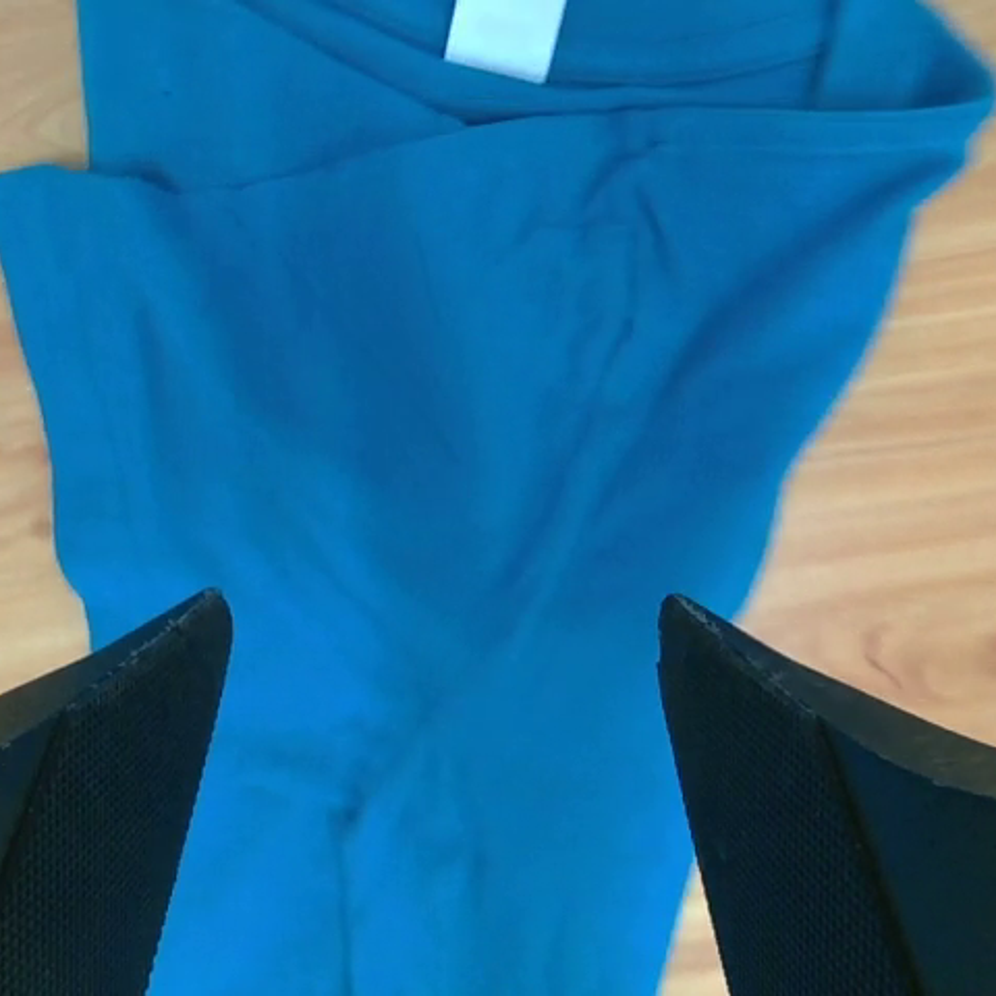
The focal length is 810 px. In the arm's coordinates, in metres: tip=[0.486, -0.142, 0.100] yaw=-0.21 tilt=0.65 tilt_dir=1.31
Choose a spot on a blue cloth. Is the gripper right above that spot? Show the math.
Blue cloth: at (430, 357)
Where the gripper would land: (432, 521)
Gap right in the picture ≈ -0.001 m
Gap up in the picture ≈ 0.044 m
Picture right, in the arm's axes = (cos(yaw), sin(yaw)) = (cos(-0.21), sin(-0.21)) = (0.978, -0.208)
Picture up, in the arm's axes = (-sin(yaw), cos(yaw)) = (0.208, 0.978)
Move = gap right · picture right + gap up · picture up = -0.001 · (0.978, -0.208) + 0.044 · (0.208, 0.978) = (0.008, 0.043) m
New position = tip + move = (0.486, -0.142) + (0.008, 0.043) = (0.494, -0.099) m
Length of the move = √(0.008² + 0.043²) = 0.044 m
Lined up (within 0.02 m)? 0.044 ≥ 0.02, so no
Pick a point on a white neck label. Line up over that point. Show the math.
White neck label: at (501, 36)
Where the gripper would land: (432, 521)
Gap right in the picture ≈ 0.016 m
Gap up in the picture ≈ 0.121 m
Picture right, in the arm's axes = (cos(yaw), sin(yaw)) = (cos(-0.21), sin(-0.21)) = (0.978, -0.208)
Picture up, in the arm's axes = (-sin(yaw), cos(yaw)) = (0.208, 0.978)
Move = gap right · picture right + gap up · picture up = 0.016 · (0.978, -0.208) + 0.121 · (0.208, 0.978) = (0.041, 0.115) m
New position = tip + move = (0.486, -0.142) + (0.041, 0.115) = (0.527, -0.027) m
Length of the move = √(0.041² + 0.115²) = 0.122 m
Lined up before the move (within 0.02 m)? 0.122 ≥ 0.02, so no
